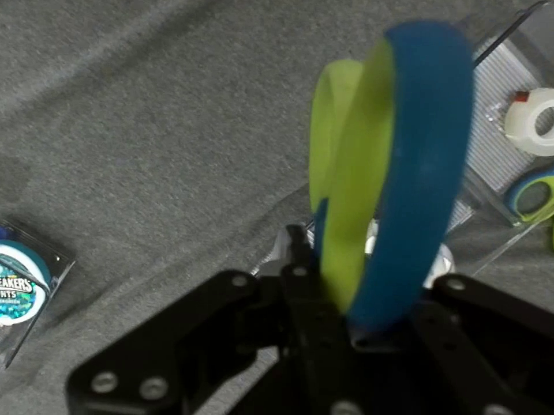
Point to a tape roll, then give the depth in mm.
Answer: (546, 121), 366 mm
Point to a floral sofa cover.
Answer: no floral sofa cover visible
